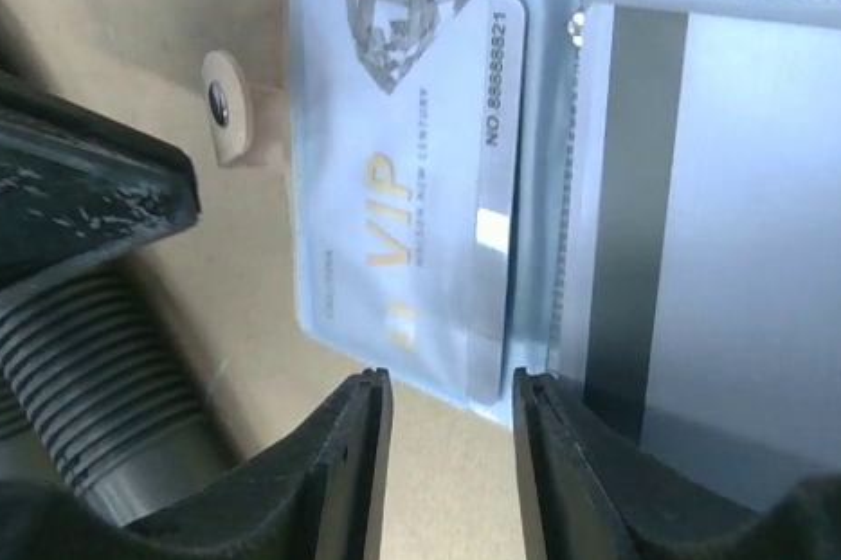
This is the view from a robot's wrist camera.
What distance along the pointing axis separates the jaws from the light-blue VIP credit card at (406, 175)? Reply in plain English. Measured along the approach axis, the fingertips are short of the light-blue VIP credit card at (406, 175) by 4.2 centimetres.
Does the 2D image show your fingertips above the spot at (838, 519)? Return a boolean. True.
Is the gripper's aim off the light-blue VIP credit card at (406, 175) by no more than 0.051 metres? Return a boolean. true
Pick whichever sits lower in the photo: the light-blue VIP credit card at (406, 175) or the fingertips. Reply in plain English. The fingertips are lower in the photo.
